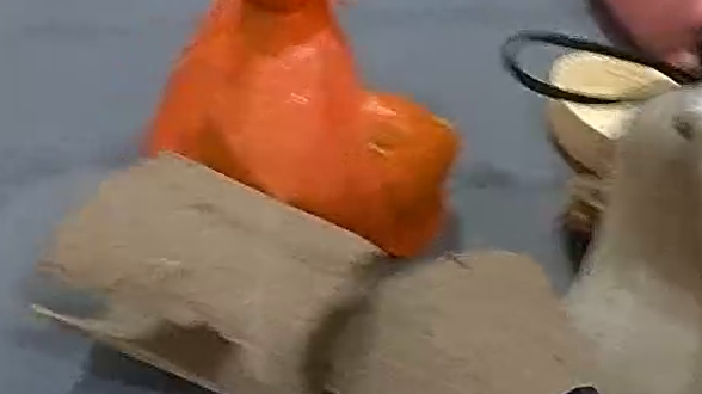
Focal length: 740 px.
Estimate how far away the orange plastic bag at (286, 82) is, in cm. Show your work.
Real size ≈ 8.1 cm
Endpoints: (189, 42), (456, 154)
Size in pixels = √((456 − 189)² + (154 − 42)²) = 290 px
Depth = focal length × real size / size in pixels = 740 × 8.1 / 290 = 20.7 cm
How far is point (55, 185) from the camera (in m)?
0.203
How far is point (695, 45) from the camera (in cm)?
25.7
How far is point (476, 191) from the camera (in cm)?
21.2
